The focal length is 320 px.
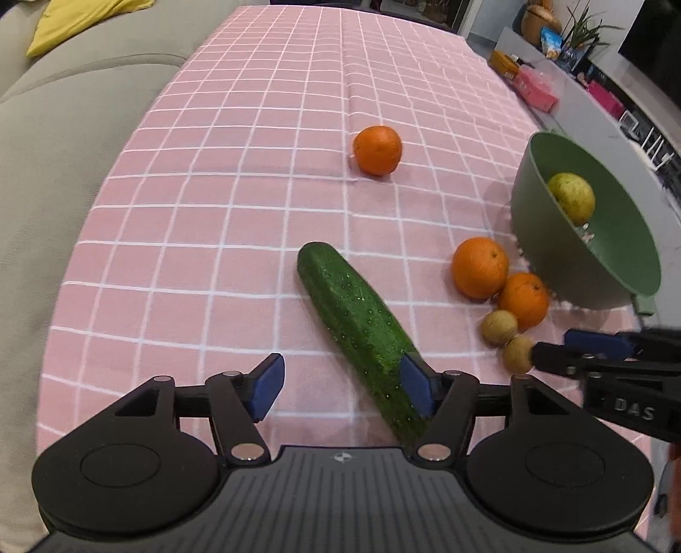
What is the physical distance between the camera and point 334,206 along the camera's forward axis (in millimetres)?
257

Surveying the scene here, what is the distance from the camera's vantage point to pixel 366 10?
151.9 centimetres

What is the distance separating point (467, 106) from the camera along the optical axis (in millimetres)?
401

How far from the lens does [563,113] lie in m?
1.379

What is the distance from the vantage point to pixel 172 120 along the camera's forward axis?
28.8 cm

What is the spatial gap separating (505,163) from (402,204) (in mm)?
187

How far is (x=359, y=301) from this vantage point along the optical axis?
0.185 meters

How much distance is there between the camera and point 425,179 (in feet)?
0.966

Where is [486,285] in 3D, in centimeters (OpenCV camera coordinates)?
(10.5, 0.2, 21.5)

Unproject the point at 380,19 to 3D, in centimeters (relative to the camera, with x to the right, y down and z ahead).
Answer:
(9.6, -67.2, 59.7)

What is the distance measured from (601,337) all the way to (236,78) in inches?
19.00

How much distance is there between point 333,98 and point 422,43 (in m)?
0.407

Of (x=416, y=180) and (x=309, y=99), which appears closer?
(x=416, y=180)

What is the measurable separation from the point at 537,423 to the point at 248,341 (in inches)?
6.76

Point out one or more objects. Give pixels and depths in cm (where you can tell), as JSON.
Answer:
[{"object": "yellow cushion", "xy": [81, 13]}, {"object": "grey sofa", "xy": [64, 127]}, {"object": "green cucumber", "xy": [357, 327], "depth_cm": 17.8}, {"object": "pink checked tablecloth", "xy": [212, 191], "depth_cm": 24.6}]

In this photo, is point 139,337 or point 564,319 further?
point 564,319

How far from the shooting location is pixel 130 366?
6.73 inches

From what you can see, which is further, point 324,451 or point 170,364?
point 170,364
